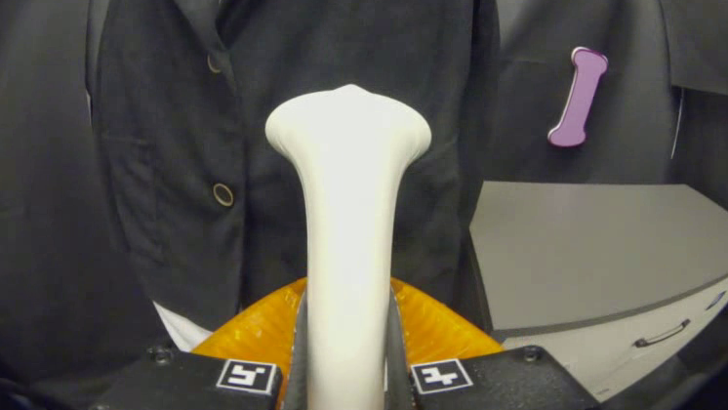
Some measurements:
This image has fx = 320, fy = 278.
Input: Depth estimate for the grey cabinet at (x=597, y=250), please. No need to be exact. Reply in plain English.
Output: It's about 11 inches away.
Input: Need the farther of the spot at pixel (x=149, y=62) and the spot at pixel (x=293, y=336) from the camera. Reply in plain English.
Output: That would be the spot at pixel (x=149, y=62).
Input: does the camera sit more than 16 inches from the black jacket at (x=314, y=64)
Output: no
Input: What's the camera depth reading for the spot at pixel (x=297, y=201)? No need to be exact. Reply in plain English.
Output: Around 10 inches.
Input: what depth is the spot at pixel (x=113, y=140) at
No need to be exact. Reply in plain English.
Output: It's 10 inches away.
